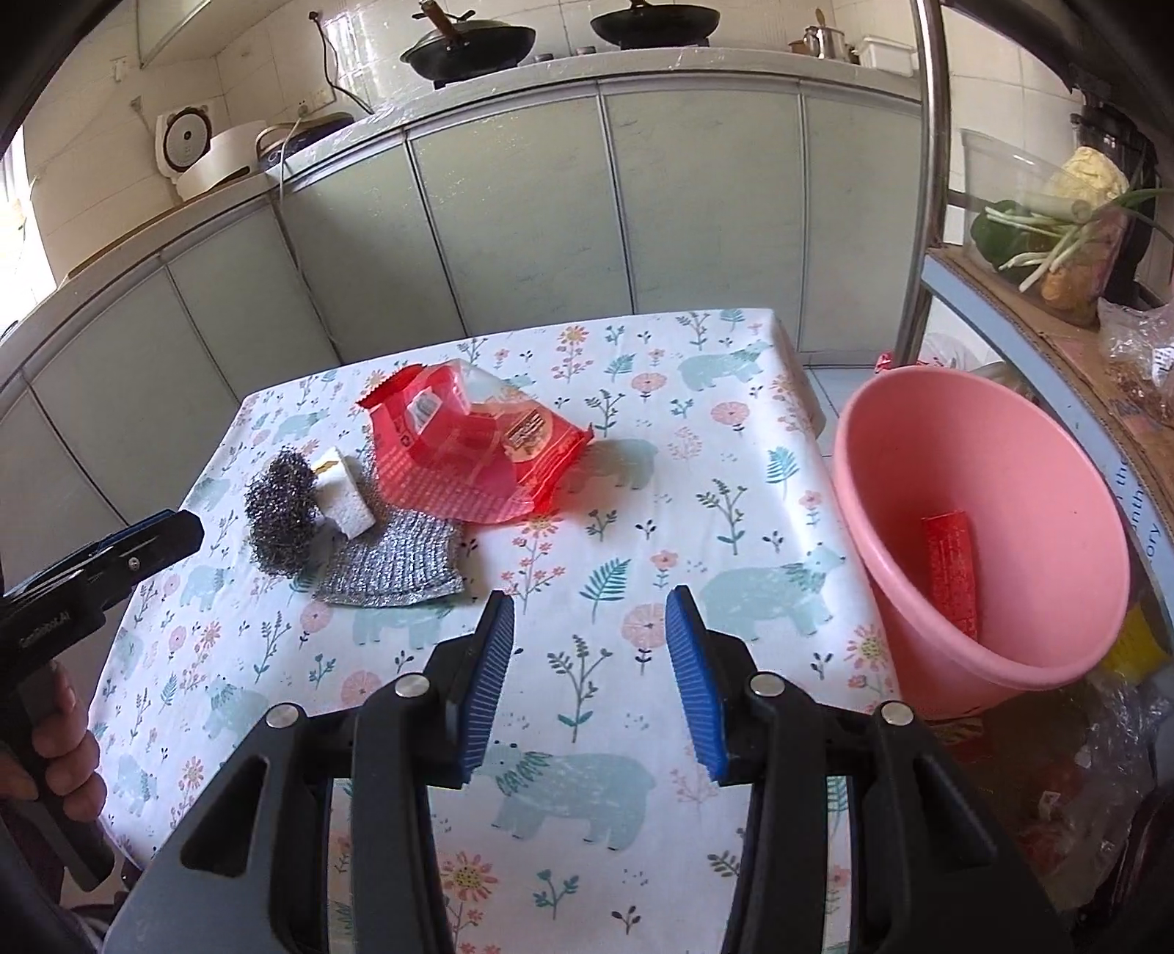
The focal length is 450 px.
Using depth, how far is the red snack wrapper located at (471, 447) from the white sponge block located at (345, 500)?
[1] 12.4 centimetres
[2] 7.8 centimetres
[2]
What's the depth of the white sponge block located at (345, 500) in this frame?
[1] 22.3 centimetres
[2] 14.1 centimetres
[1]
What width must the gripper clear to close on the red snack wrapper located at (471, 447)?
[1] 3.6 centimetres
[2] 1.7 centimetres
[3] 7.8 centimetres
[3]
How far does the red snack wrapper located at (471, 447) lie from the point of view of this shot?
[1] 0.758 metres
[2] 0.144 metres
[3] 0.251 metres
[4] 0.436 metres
[3]
